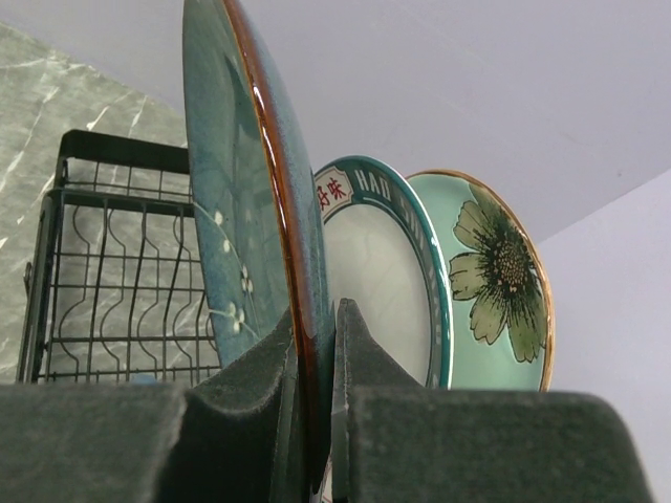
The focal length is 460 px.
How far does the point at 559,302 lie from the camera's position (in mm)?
641

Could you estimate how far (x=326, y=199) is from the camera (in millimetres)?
296

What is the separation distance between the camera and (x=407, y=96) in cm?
56.8

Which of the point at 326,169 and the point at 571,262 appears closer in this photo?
the point at 326,169

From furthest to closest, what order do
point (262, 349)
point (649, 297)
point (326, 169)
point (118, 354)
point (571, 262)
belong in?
1. point (571, 262)
2. point (649, 297)
3. point (118, 354)
4. point (326, 169)
5. point (262, 349)

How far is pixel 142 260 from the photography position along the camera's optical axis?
528mm

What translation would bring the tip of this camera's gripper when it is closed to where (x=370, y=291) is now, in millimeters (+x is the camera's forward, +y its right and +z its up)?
(112, 23, -5)

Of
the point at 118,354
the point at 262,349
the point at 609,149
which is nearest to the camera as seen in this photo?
the point at 262,349

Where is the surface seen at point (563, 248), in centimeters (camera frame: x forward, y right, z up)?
(67.4, 34.2, 0.4)

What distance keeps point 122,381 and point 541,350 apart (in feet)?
1.36

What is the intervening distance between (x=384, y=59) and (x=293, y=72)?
4.64 inches

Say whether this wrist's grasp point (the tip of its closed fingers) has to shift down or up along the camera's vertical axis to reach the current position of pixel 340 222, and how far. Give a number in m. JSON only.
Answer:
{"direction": "up", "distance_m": 0.036}

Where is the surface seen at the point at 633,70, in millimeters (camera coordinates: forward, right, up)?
(482, 324, 196)

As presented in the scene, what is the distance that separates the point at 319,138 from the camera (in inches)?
25.67

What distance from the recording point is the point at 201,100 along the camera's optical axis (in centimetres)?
21.4

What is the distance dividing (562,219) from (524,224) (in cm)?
5.4

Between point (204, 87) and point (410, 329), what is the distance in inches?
5.81

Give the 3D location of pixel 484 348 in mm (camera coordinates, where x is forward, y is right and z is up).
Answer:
(259, 86, -56)

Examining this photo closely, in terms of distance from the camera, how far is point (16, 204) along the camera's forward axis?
0.49 metres

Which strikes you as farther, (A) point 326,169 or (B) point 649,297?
(B) point 649,297

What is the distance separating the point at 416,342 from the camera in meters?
0.21

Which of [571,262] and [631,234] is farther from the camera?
[571,262]

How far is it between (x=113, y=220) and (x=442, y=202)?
40.4 centimetres

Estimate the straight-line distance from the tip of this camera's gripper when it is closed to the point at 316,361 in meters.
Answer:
0.06

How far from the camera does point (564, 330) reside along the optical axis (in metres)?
0.61

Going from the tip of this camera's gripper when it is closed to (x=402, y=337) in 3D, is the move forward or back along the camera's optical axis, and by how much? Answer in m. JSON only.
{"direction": "forward", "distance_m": 0.076}

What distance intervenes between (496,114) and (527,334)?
0.41 m
